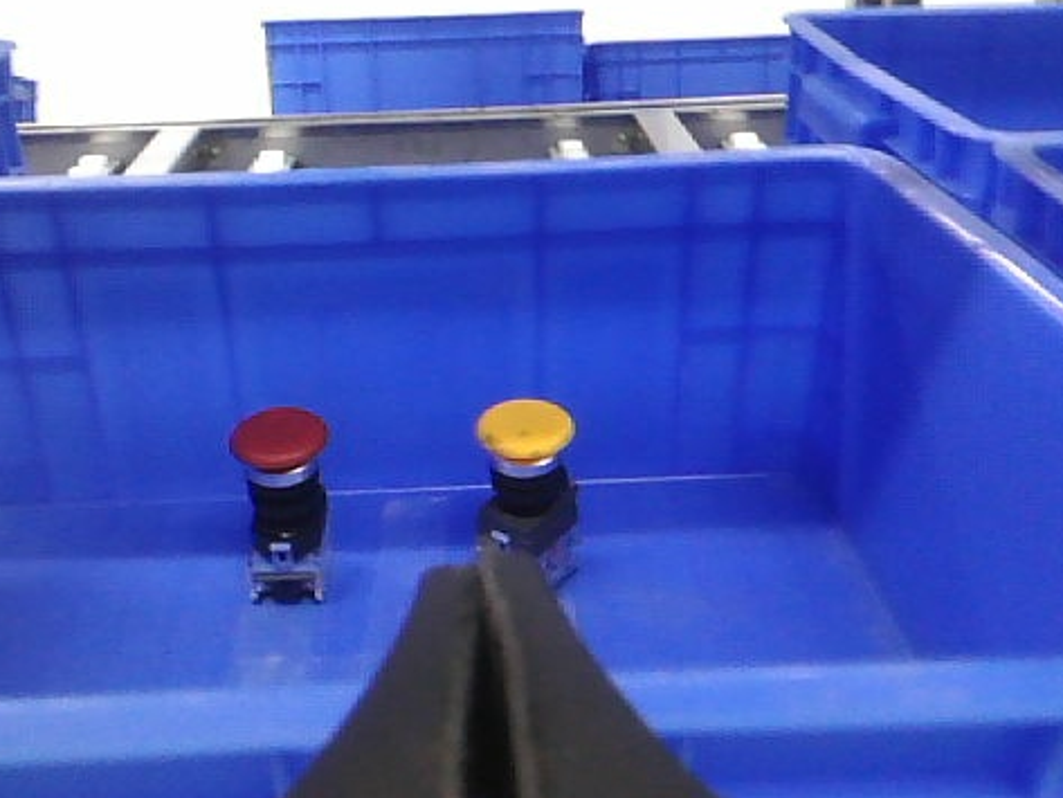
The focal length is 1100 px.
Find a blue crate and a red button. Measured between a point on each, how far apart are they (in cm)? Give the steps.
Blue crate: at (1007, 695), depth ≈ 18.5 cm
Red button: at (284, 441), depth ≈ 43.5 cm
Difference across the image ≈ 16.1 cm
Depth difference = 43.5 - 18.5 = 25.0 cm
Total distance = √(difference across the image² + depth difference²) = √(16.1² + 25.0²) = 29.7 cm
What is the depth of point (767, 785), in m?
0.196
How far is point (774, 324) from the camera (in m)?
0.496
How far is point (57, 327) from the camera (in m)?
0.488
